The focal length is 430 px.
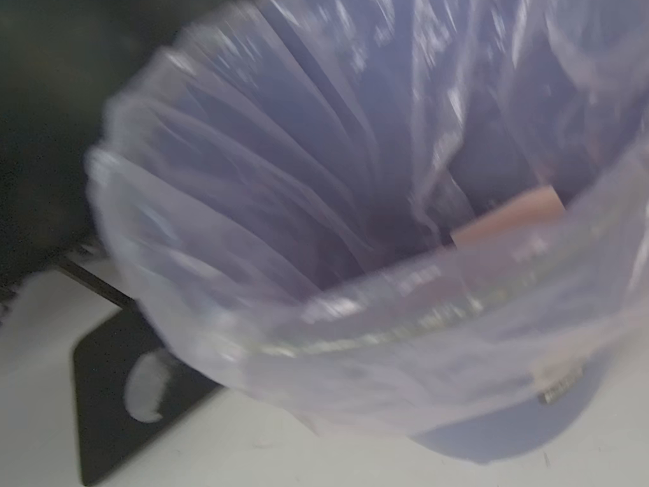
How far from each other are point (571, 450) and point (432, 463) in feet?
0.360

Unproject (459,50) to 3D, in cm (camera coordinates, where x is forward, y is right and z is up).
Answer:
(27.4, 8.8, 11.4)

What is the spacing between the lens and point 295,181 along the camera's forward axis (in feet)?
0.895

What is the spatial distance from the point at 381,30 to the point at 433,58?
0.121 ft

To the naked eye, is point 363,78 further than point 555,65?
Yes

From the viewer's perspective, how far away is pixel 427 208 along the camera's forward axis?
348 millimetres

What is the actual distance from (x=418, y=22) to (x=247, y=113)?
4.72 inches

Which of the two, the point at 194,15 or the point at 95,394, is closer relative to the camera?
the point at 194,15

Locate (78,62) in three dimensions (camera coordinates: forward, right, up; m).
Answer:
(0.310, -0.141, 0.098)

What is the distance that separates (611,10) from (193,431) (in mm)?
454

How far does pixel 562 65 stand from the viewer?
198mm

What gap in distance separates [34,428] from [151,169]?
49.2 centimetres

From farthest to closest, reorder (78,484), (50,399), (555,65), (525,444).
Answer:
(50,399) > (78,484) > (525,444) > (555,65)

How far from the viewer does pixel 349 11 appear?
0.280 meters

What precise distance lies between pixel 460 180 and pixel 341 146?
9.6 cm

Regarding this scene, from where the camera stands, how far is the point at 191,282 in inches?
6.38

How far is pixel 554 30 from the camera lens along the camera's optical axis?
0.645 ft

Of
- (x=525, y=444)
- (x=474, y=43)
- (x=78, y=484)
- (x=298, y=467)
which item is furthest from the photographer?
(x=78, y=484)

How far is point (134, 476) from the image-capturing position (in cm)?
44.8

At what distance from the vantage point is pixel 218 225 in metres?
0.208

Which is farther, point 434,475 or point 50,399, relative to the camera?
point 50,399

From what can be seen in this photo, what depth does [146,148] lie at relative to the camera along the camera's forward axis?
0.206 metres

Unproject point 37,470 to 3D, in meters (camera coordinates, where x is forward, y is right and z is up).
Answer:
(0.515, -0.301, -0.232)
